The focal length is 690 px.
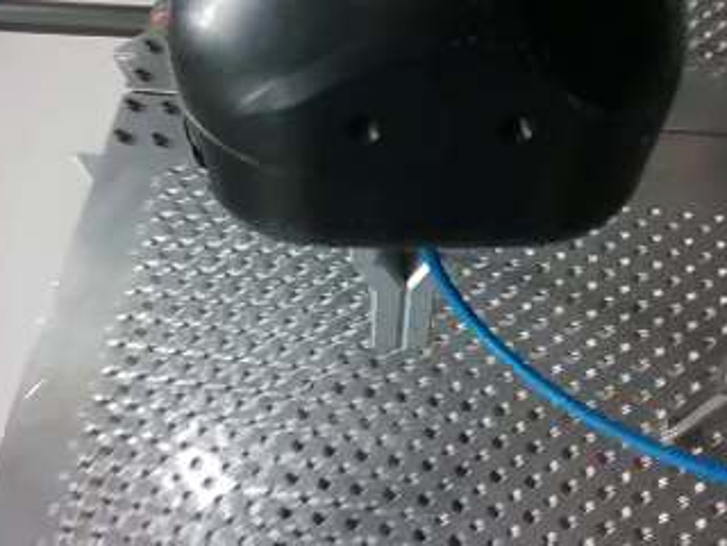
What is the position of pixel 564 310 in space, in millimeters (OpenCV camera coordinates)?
(129, 24, 446)

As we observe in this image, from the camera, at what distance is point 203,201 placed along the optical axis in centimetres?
50.6

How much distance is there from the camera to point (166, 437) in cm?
43.0

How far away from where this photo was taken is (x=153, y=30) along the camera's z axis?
1.912 feet

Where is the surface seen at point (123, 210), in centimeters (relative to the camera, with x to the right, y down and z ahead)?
(-17.7, -4.6, 50.8)

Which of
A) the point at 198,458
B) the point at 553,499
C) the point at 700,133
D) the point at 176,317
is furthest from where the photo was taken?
the point at 700,133

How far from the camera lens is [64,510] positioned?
1.368 ft

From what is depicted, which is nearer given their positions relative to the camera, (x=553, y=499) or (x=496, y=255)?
(x=553, y=499)

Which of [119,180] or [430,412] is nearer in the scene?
[430,412]

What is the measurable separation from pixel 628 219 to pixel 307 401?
0.808 feet

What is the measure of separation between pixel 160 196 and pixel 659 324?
356 millimetres

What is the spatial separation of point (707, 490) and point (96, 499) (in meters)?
0.359

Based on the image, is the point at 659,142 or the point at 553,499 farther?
the point at 659,142

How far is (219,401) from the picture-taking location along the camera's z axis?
438mm

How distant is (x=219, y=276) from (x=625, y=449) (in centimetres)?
28.2

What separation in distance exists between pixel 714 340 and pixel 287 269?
275mm

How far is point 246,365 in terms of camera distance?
0.447 metres

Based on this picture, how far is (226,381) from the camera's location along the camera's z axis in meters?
0.443

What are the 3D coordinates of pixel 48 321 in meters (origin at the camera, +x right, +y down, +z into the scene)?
(-0.218, 0.034, 0.474)

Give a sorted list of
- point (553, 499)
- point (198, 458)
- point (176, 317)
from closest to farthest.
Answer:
point (553, 499)
point (198, 458)
point (176, 317)

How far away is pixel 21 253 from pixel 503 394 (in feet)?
1.178

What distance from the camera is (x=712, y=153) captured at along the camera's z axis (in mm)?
488

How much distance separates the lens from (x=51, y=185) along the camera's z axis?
1.753 feet
